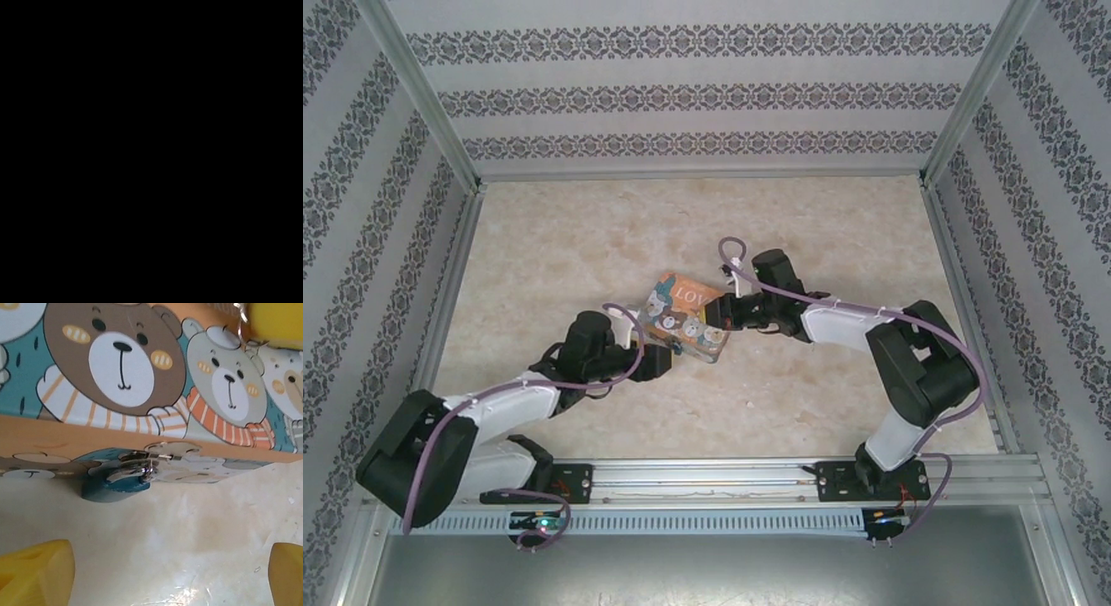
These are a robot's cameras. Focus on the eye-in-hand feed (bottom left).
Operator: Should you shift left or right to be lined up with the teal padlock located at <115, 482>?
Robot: Left
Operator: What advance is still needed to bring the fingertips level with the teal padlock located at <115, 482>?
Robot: 4.0 cm
